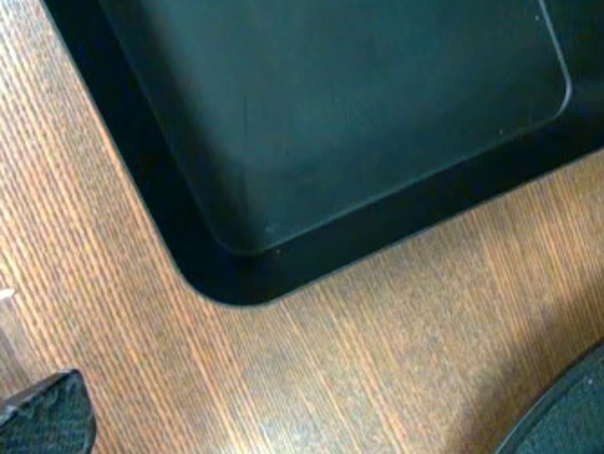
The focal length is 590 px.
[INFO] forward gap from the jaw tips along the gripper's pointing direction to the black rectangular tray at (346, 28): 6.9 inches
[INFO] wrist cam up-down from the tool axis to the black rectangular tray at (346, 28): up: 1.1 inches
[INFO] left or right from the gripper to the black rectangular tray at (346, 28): left
